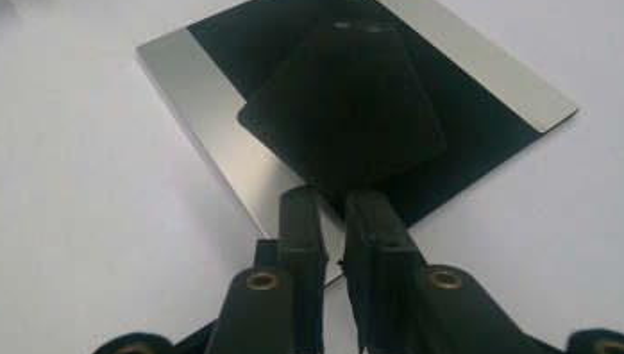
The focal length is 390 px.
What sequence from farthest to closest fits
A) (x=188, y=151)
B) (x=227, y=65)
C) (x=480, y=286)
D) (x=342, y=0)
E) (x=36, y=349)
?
(x=342, y=0)
(x=227, y=65)
(x=188, y=151)
(x=36, y=349)
(x=480, y=286)

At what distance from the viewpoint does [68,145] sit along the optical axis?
0.175 m

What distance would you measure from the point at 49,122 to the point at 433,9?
21.6 cm

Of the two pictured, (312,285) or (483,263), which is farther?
(483,263)

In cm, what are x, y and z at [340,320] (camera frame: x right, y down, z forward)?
(1.0, 5.3, 14.1)

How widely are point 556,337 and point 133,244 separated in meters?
0.163

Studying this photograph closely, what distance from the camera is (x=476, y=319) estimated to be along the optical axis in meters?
0.059

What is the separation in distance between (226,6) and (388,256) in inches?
8.01

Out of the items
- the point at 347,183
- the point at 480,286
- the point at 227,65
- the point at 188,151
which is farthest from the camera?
the point at 227,65

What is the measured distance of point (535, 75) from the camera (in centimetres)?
20.6

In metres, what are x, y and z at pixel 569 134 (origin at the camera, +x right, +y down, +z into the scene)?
(0.122, -0.020, 0.189)

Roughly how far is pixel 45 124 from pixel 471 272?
20.1 centimetres

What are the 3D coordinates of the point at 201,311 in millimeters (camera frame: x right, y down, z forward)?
(-41, 50, 140)

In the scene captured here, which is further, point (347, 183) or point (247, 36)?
point (247, 36)

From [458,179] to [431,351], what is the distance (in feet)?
0.401

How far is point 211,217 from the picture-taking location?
0.523 feet

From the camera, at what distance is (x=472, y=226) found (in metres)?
0.162

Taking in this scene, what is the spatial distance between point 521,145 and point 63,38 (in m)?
0.243

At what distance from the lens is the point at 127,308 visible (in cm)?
13.9

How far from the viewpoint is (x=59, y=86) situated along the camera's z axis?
0.192 m

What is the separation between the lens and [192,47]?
0.208 metres

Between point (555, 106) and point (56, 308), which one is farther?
point (555, 106)

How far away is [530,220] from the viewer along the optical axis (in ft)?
0.541
